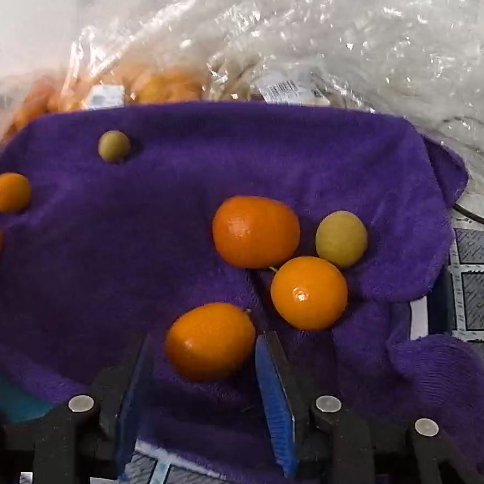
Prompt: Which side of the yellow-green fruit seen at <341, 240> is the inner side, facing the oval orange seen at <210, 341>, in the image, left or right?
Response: Left

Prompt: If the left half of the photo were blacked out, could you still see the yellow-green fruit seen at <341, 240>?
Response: Yes

